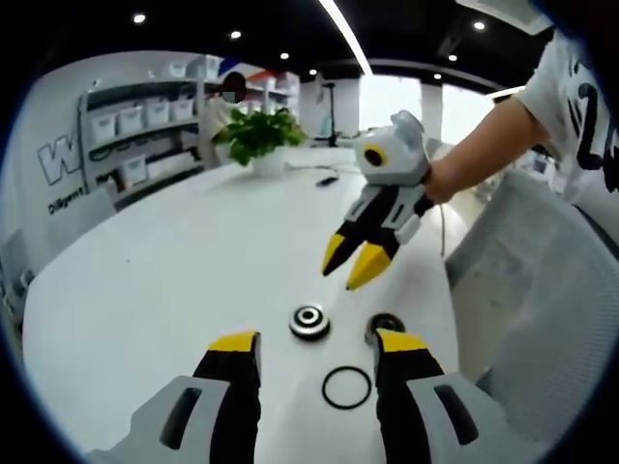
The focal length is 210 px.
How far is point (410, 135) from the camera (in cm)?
17.9
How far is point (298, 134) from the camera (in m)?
0.737
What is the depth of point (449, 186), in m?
0.222
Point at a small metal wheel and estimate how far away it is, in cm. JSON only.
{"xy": [310, 326], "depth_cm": 19.5}
